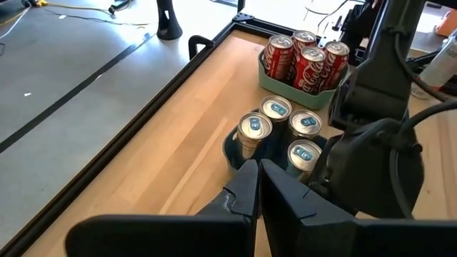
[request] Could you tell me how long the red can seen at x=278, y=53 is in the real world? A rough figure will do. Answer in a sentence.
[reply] The actual length of the red can seen at x=278, y=53 is close to 4 inches.
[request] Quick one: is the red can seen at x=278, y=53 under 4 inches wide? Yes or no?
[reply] yes
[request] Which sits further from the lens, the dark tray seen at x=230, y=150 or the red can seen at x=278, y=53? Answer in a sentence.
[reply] In terms of distance to the camera, between the red can seen at x=278, y=53 and the dark tray seen at x=230, y=150 the larger belongs to the red can.
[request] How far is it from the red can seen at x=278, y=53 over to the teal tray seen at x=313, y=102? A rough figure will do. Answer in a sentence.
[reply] From the red can seen at x=278, y=53 to the teal tray seen at x=313, y=102 it is 6 inches.
